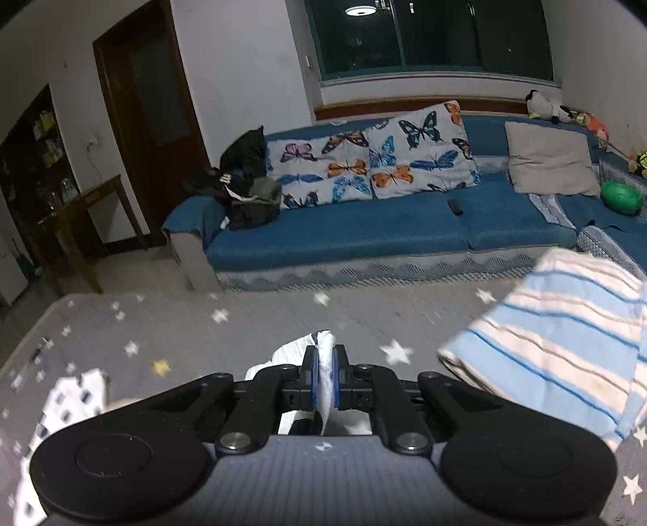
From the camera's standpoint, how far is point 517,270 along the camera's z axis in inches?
41.79

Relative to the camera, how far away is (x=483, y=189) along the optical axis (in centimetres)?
136.3

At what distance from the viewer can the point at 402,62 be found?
1.857 m

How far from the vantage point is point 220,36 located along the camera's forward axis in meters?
1.362

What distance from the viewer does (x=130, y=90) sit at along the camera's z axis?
1.755 m

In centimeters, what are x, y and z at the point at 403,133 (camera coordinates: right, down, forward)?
(43.0, -77.0, 141.8)

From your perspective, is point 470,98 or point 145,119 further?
point 145,119

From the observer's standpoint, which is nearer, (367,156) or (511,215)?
(511,215)

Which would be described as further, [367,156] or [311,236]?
[367,156]

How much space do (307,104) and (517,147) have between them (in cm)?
126.9

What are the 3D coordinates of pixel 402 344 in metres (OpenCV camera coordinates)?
(0.083, 0.066, 0.296)

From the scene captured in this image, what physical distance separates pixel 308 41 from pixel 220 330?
7.258 ft

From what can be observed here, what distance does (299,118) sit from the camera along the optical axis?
1.696 metres

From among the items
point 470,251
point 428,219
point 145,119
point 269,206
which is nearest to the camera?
point 470,251

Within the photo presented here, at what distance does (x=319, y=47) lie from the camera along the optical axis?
1870mm

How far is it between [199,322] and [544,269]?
445 mm

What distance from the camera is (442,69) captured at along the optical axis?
178.8 centimetres

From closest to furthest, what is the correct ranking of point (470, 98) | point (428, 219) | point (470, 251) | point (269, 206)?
point (470, 251), point (428, 219), point (269, 206), point (470, 98)

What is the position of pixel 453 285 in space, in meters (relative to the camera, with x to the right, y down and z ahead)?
(0.165, 0.007, 0.353)

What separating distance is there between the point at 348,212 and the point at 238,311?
1.061 m

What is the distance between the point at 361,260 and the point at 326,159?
2.293 feet

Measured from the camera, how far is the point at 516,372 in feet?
0.679

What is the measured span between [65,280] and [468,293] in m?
3.664
